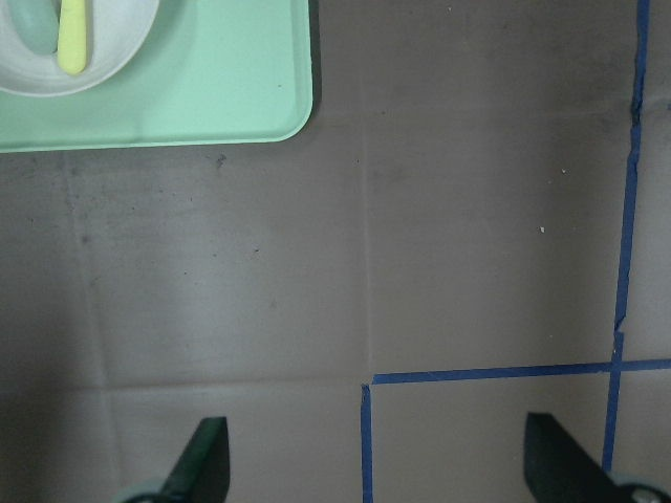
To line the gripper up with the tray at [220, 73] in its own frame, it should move 109 mm to the left and 178 mm up.
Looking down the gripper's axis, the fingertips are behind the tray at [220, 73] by 251 mm.
